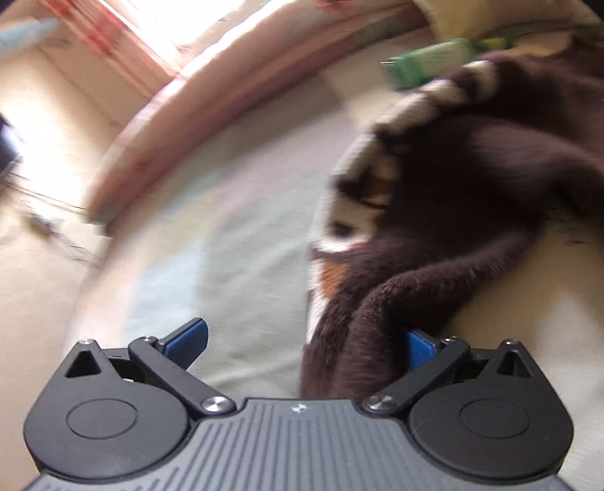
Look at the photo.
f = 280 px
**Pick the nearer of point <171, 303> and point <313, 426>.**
point <313, 426>

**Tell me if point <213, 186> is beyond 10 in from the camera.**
yes

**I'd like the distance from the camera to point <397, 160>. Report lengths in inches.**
6.9 in

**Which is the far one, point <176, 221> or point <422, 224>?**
point <176, 221>

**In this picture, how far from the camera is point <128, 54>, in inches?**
60.2 in

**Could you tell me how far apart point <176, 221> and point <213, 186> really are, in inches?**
3.6 in

